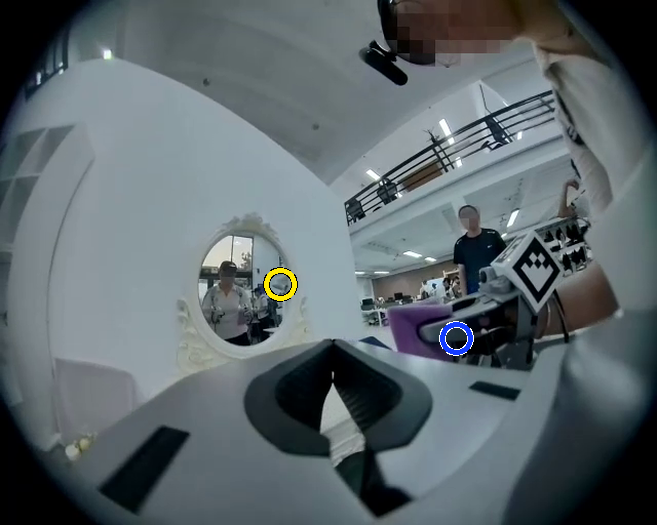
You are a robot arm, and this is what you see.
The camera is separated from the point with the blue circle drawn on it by five inches.
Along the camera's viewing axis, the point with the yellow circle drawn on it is thirty-two inches out.
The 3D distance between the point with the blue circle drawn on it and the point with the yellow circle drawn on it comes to thirty-one inches.
